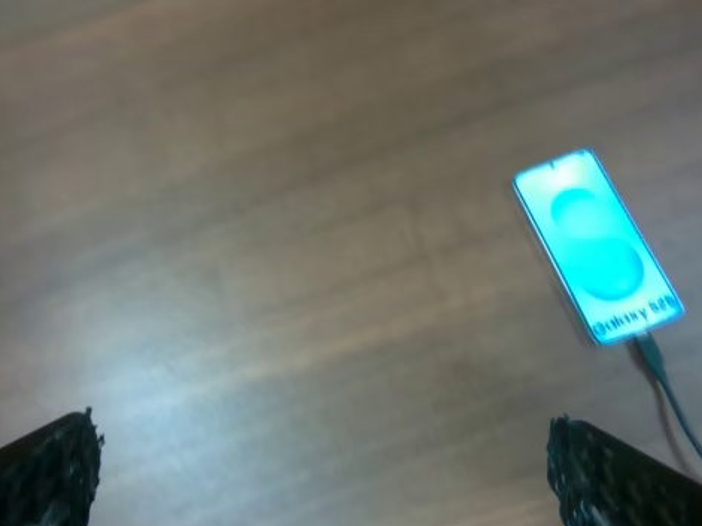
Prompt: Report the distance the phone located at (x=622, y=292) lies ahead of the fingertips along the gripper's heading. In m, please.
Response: 0.243 m.

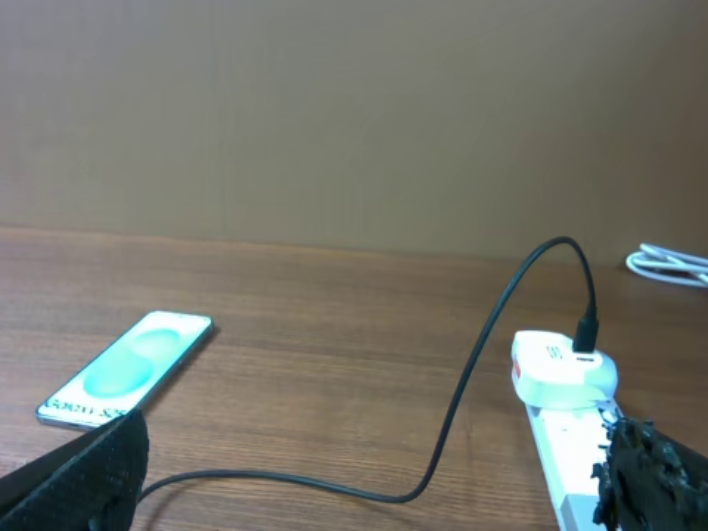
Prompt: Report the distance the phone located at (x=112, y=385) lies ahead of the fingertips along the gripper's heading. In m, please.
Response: 0.218 m.

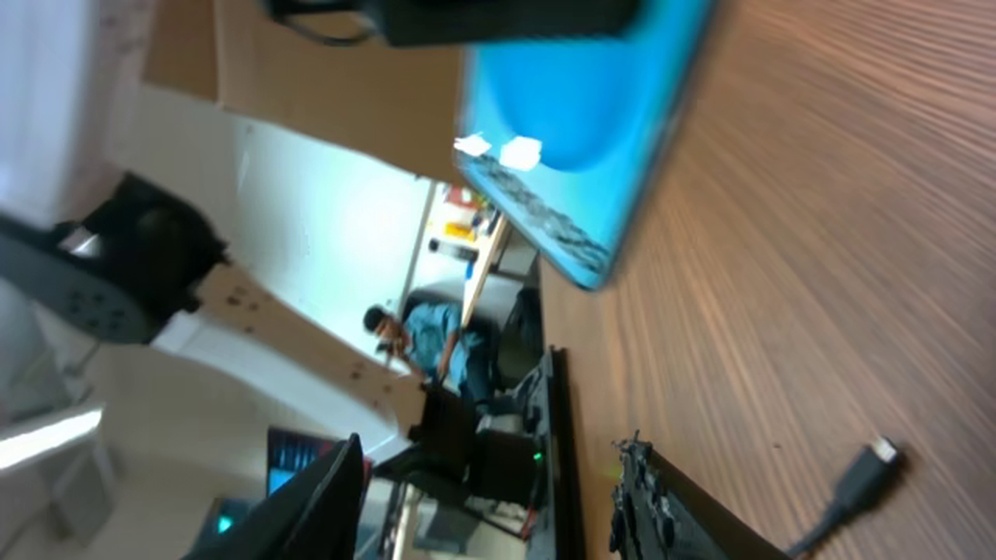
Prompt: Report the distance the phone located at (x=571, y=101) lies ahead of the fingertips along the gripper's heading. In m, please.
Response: 0.053 m.

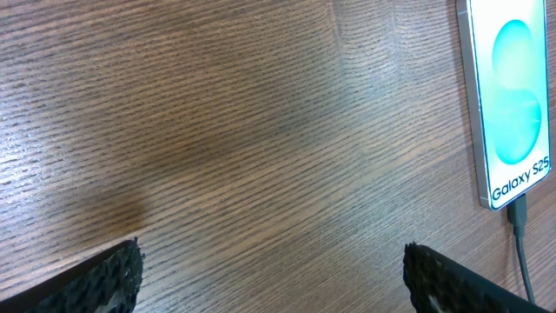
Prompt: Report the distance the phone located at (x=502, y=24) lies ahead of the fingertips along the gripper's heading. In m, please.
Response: 0.115 m.

